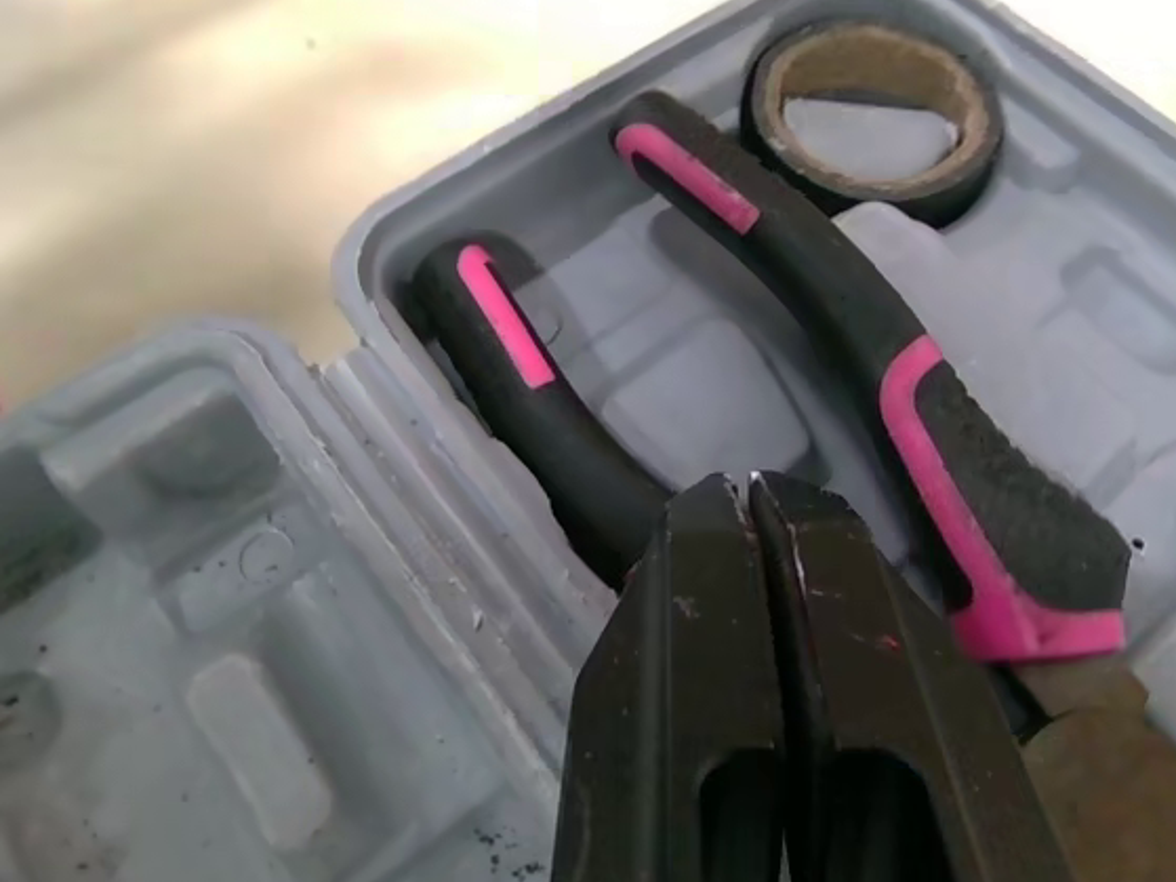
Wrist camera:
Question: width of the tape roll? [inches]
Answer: 1.6 inches

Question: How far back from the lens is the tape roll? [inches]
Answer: 5.4 inches

